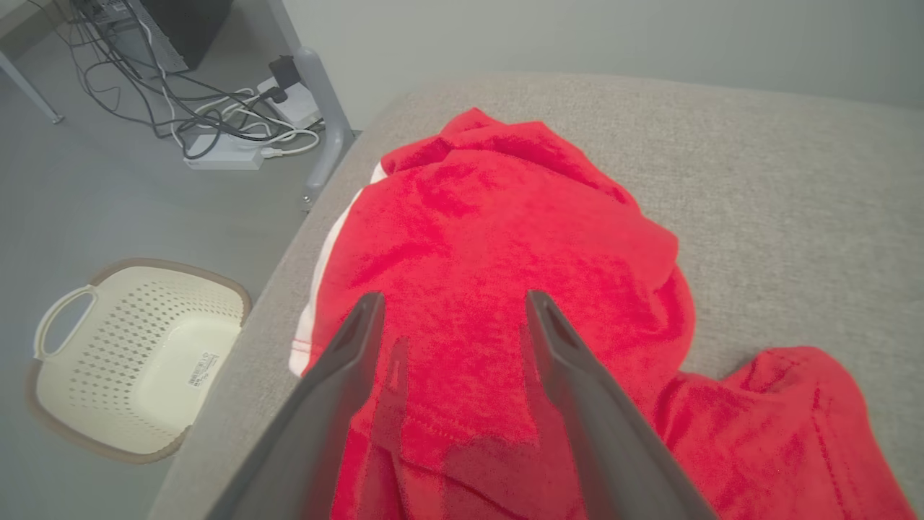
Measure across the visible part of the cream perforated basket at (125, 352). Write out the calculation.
Actual span ≈ 26.0 cm
Edges: (83, 437), (171, 264)
Span in the image = √((171 − 83)² + (437 − 264)²) = 194 px
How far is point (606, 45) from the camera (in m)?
0.469
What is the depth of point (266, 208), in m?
0.787
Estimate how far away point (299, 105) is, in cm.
95.1
